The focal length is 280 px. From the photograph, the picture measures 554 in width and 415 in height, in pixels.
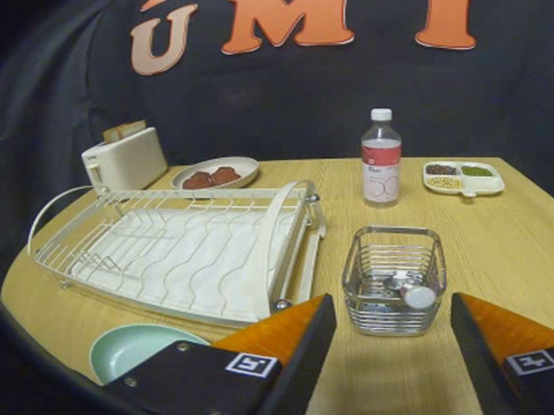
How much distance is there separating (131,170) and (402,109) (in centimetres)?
64.1

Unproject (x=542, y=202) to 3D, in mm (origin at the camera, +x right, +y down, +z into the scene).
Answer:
(456, -27, 330)

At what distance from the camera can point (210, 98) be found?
693 mm

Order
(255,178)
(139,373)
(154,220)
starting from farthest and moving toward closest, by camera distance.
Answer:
(255,178) → (154,220) → (139,373)

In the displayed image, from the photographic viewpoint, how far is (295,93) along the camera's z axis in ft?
2.065

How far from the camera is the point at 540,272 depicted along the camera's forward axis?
21.3 cm

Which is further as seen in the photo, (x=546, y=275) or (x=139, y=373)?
(x=546, y=275)

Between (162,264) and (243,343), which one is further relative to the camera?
(162,264)

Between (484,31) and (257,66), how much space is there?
1.821 feet

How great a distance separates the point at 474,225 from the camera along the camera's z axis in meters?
0.319

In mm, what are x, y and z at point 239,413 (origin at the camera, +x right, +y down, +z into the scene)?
(-14, 54, 61)

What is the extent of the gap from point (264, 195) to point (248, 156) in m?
0.337

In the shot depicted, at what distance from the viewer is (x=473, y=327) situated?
8.5 centimetres

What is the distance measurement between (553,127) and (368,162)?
59.1 centimetres

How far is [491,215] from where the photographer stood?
33.1 cm

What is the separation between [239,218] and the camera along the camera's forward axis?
1.413 feet

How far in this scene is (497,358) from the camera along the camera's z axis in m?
0.060

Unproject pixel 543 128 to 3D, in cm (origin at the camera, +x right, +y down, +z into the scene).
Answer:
(65.5, -24.5, 45.9)

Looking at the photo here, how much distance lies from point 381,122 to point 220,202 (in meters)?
0.301

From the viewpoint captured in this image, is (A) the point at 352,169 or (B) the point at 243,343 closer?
(B) the point at 243,343

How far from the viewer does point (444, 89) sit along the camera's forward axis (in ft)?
1.729

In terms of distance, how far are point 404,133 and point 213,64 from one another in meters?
0.514

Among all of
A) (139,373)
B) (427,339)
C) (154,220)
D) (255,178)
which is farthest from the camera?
(255,178)
